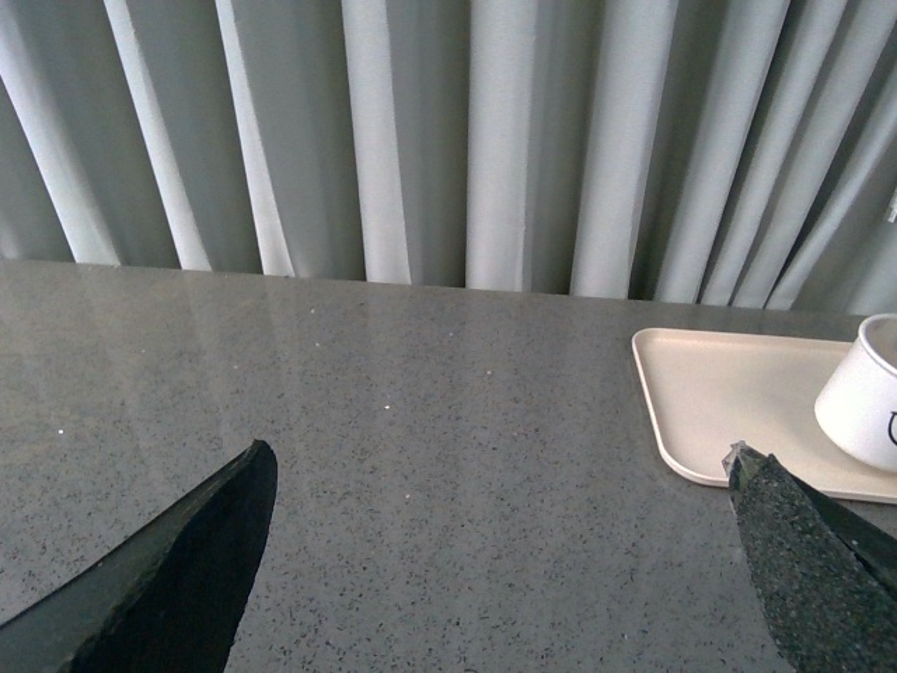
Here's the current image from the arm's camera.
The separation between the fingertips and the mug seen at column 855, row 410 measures 41 cm.
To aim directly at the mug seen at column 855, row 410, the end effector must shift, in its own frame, down.
